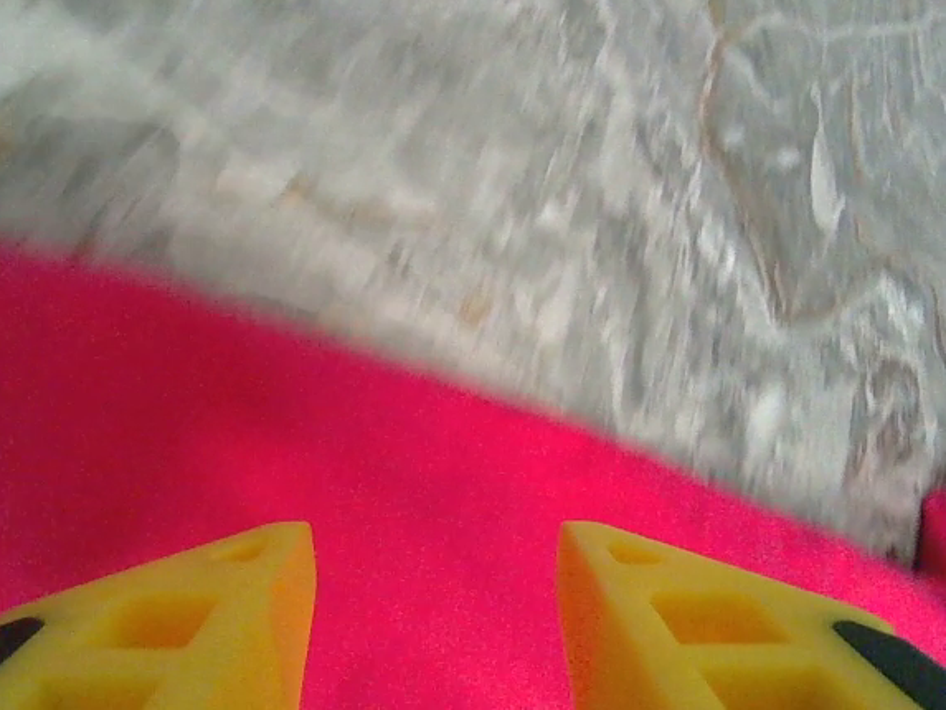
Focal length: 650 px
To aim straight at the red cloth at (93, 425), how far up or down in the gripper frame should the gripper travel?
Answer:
Up: 8mm
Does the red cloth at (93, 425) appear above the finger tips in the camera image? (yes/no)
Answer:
Yes
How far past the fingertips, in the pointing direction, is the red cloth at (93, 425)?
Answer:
20mm
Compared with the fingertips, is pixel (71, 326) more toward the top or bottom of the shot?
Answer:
Top
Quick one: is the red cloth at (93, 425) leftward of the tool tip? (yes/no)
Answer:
Yes
